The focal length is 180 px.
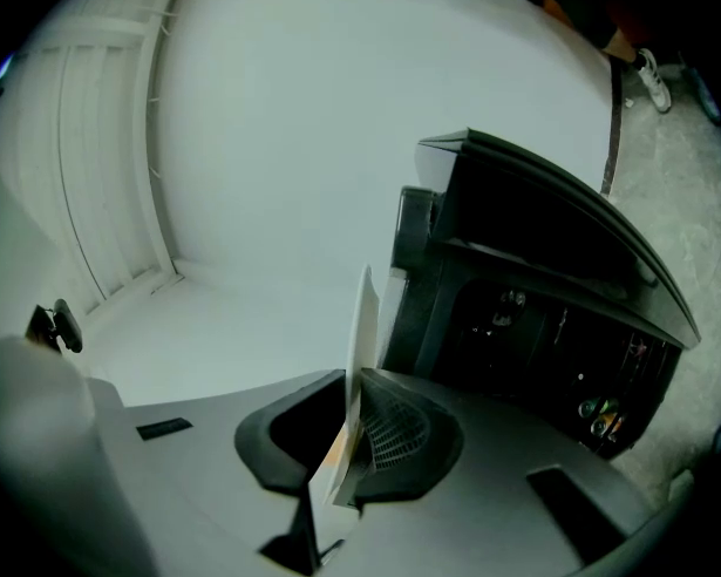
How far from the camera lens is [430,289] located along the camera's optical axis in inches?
4.18

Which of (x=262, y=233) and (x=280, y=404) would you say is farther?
(x=262, y=233)

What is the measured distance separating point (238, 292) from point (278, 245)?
1.734 feet

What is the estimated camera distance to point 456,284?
0.342 ft

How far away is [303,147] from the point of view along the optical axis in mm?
589

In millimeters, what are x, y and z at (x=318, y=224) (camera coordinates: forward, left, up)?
(745, 187, 283)

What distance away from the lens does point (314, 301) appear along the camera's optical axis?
950 mm

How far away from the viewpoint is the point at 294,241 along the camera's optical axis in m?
0.808

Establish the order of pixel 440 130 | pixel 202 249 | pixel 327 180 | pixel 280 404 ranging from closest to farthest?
1. pixel 280 404
2. pixel 440 130
3. pixel 327 180
4. pixel 202 249

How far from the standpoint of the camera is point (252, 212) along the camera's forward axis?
2.549 feet

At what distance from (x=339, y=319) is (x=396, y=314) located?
0.861 m

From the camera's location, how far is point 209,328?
842 mm

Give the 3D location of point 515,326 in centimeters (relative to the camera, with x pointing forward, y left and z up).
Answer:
(14.1, -15.2, -3.8)

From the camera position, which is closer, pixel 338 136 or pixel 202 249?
pixel 338 136

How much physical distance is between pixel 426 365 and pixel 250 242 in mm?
1040

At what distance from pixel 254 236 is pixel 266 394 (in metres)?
0.988

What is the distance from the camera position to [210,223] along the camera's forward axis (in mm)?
863

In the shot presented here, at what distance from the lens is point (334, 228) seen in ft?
2.422

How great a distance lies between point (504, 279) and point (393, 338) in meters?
0.087

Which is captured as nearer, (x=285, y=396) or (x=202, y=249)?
(x=285, y=396)

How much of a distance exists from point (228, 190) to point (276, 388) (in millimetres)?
1099

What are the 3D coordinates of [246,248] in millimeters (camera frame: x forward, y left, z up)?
(888, 646, 228)

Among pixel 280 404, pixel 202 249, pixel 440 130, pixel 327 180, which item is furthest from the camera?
pixel 202 249
